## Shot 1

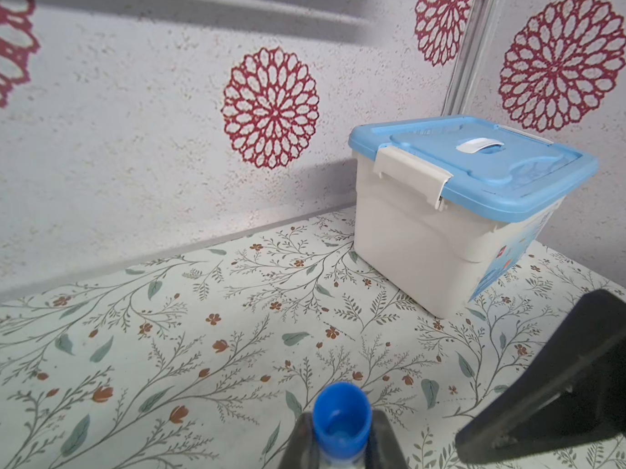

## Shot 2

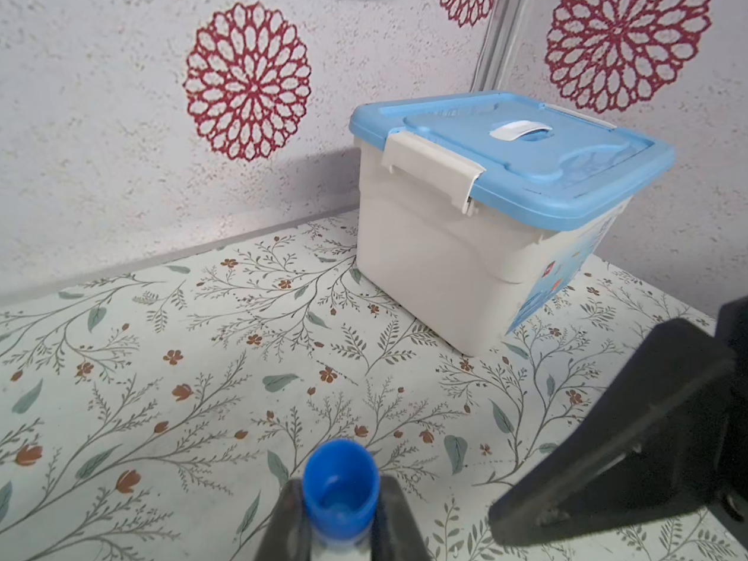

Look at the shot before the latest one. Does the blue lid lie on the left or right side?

right

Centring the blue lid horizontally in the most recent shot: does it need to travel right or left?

left

